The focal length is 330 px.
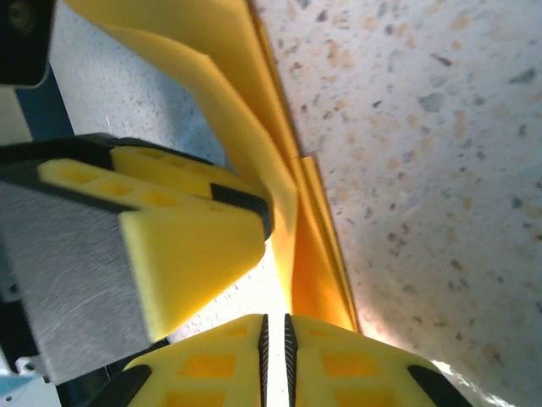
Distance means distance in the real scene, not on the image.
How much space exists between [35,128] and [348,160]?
2.148ft

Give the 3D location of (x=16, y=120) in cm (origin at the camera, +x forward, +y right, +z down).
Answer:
(12.5, -9.8, -3.3)

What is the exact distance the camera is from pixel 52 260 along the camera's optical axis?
3.11 inches

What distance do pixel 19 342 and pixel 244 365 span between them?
0.080m

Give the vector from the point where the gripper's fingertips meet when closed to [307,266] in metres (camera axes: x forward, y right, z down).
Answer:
(0.014, 0.010, -0.015)

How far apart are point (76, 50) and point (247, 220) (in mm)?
332

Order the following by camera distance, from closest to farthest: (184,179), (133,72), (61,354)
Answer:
(61,354) < (184,179) < (133,72)

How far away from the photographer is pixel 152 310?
81 mm

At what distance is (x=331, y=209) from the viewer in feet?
0.305

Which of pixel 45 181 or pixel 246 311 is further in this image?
pixel 246 311

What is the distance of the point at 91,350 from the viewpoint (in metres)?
0.086

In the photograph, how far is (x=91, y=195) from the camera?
0.258ft

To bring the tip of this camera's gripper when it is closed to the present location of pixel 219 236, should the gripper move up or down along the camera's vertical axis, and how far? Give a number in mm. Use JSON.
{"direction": "up", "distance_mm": 27}

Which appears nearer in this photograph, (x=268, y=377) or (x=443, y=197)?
(x=443, y=197)

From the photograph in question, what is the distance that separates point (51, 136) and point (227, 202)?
0.596 metres

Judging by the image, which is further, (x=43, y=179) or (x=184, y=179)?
(x=184, y=179)

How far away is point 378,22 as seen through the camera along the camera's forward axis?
6.4cm

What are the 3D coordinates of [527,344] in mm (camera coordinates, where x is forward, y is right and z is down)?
(61, 47, 25)

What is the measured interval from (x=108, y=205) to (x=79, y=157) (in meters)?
0.060

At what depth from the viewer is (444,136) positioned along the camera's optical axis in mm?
61

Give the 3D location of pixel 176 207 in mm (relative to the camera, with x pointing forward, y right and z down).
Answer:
(85, -25, 0)

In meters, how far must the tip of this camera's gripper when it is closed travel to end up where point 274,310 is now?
0.053

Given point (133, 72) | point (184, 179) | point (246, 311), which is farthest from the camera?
point (133, 72)

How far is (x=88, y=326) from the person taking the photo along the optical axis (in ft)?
0.275

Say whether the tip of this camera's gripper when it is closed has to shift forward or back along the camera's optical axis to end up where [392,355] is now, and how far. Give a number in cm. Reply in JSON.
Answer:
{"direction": "back", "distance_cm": 2.8}

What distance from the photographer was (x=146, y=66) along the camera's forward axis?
0.176 meters

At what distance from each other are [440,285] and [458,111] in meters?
0.037
